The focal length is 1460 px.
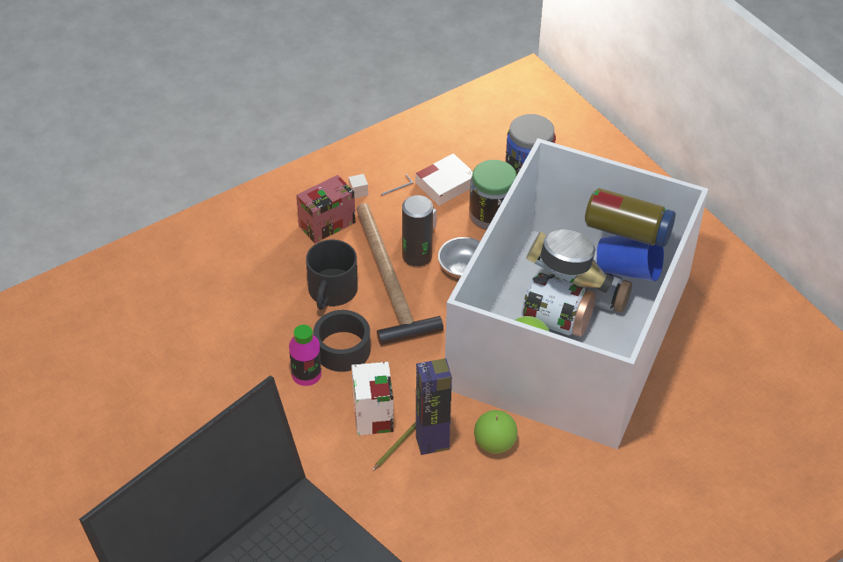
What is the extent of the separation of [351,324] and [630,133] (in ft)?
2.410

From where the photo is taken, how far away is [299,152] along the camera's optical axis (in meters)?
3.964

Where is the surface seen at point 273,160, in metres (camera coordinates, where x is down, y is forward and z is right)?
(-0.326, 3.943, -0.399)

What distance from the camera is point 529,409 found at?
235.1 cm

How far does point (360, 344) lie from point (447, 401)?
240 mm

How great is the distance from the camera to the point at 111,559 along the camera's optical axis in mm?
2048

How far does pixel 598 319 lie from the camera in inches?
98.61

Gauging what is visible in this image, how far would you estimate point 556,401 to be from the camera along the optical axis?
2307mm

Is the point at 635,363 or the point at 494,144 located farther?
the point at 494,144

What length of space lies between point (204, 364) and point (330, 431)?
254 mm

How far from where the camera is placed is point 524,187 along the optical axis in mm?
2470

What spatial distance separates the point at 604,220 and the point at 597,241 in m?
0.202

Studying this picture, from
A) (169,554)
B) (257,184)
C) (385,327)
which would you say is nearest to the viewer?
(169,554)

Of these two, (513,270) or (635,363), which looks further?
(513,270)

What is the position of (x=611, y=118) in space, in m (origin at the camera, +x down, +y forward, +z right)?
(-0.318, 2.871, 0.373)

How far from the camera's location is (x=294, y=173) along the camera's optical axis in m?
2.737

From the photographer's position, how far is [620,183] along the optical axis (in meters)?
2.470
